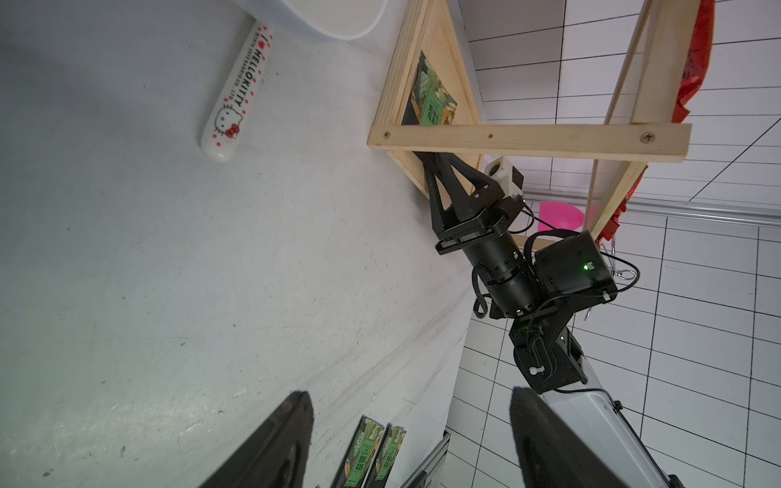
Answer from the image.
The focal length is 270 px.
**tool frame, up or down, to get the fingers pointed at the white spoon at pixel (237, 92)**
up

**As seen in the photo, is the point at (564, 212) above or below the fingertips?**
above

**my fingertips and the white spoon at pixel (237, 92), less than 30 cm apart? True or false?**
true

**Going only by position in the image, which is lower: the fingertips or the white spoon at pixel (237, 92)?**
the fingertips

